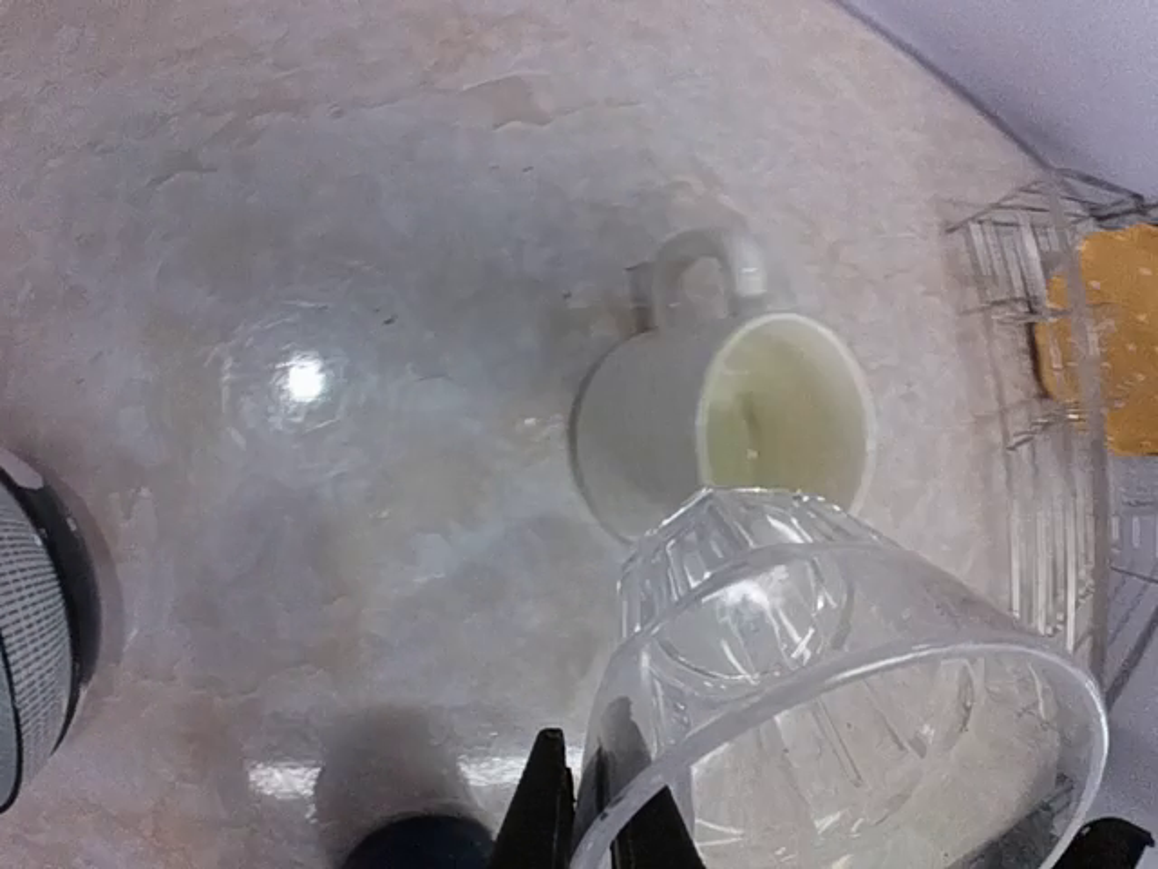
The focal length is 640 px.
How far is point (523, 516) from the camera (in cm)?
26.5
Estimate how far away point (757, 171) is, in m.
0.33
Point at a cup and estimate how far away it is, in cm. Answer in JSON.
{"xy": [749, 397], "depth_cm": 29.8}
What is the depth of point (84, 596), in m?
0.15
